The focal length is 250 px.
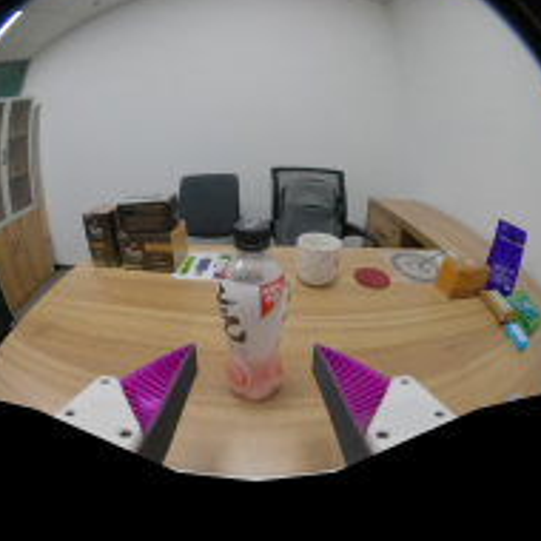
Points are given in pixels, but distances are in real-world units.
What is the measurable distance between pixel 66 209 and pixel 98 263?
178.9 centimetres

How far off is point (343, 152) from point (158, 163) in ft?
4.32

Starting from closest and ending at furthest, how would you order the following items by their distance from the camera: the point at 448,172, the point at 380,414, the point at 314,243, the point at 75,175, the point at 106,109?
the point at 380,414 < the point at 314,243 < the point at 448,172 < the point at 106,109 < the point at 75,175

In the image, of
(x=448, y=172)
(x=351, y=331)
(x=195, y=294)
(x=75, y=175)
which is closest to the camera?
(x=351, y=331)

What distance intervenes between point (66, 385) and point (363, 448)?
383mm

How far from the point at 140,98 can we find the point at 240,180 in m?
1.00

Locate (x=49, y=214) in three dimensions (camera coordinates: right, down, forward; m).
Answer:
(-2.082, -0.489, 1.593)

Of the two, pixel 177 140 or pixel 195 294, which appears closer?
pixel 195 294

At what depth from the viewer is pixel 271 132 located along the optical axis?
1.48 m

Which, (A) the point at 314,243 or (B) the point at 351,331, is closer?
(B) the point at 351,331

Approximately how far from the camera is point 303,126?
1467mm

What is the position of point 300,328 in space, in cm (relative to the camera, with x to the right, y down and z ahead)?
(4.9, 9.5, 39.7)

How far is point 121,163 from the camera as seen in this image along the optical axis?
1489mm

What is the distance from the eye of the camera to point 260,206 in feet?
5.67

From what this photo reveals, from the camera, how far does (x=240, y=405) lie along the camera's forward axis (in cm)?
26.7

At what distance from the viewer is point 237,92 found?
1330 mm

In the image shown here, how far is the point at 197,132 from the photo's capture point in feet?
4.75

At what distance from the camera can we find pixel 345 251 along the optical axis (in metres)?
0.67

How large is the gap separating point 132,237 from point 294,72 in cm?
155.2

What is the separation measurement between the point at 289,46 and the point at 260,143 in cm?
78.3

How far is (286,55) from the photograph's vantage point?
1202 mm

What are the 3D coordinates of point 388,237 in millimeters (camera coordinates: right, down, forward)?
(595, -156, 1144)
